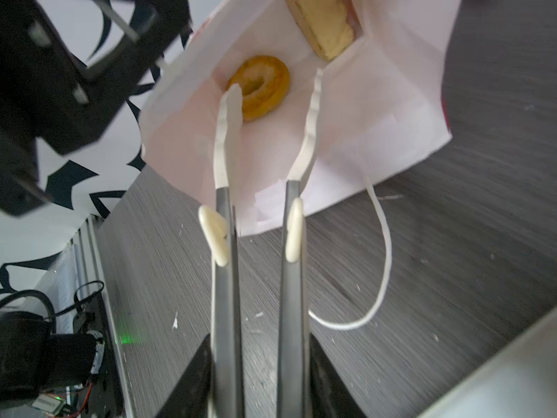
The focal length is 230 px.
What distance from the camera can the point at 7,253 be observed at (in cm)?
45.3

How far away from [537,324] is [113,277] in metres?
0.52

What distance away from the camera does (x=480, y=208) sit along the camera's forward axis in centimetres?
20.1

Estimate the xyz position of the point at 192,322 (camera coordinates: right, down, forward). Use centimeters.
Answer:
(-10.9, 13.3, 28.6)

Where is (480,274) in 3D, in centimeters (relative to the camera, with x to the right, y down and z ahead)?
(14.9, 4.6, 18.6)

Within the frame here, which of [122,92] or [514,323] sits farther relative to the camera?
[514,323]

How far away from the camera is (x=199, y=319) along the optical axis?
0.925 ft

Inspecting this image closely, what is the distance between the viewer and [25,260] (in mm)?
480

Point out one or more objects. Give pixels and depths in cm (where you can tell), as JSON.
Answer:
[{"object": "paler pastry", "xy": [324, 29], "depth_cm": 28.3}, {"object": "ring pastry", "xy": [279, 86]}]

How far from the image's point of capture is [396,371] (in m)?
0.19

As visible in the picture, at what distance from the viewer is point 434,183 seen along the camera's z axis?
0.729 ft

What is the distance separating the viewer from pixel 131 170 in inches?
20.74

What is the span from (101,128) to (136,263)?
33.4cm

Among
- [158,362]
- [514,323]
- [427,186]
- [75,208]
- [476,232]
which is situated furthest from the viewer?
[75,208]

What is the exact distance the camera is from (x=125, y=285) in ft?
1.22

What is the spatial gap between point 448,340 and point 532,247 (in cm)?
8.5

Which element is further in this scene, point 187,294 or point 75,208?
point 75,208

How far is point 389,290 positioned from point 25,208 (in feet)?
0.78
